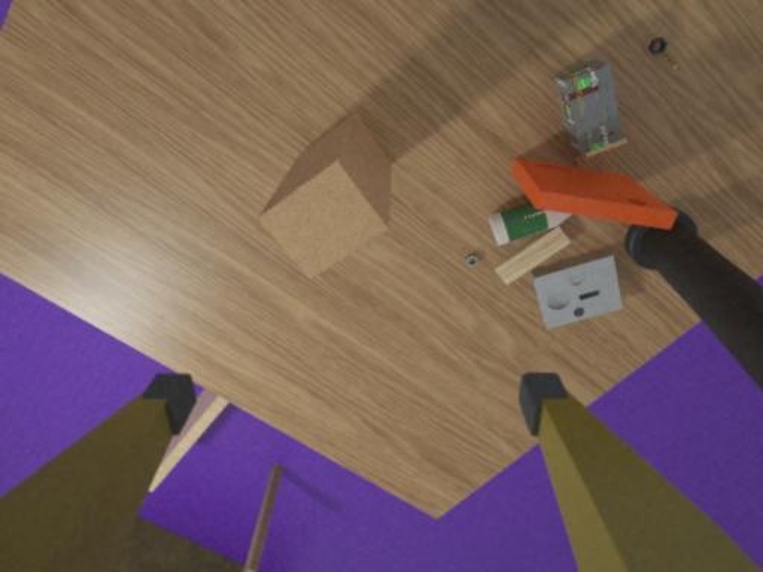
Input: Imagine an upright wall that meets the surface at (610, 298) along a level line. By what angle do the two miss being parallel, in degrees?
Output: About 90°.
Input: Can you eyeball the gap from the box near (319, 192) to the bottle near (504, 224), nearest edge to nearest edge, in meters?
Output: About 0.15 meters.
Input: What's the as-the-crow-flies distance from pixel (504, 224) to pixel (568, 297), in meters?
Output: About 0.17 meters.
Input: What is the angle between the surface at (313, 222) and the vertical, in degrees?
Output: About 90°.
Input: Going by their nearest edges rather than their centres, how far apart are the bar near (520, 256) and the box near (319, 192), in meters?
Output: About 0.21 meters.
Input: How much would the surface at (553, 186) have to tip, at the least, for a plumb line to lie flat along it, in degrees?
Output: About 1°.
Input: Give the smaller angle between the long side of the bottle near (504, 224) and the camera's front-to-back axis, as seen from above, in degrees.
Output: About 65°.
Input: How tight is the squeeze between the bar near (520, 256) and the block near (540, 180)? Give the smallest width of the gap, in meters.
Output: About 0.06 meters.
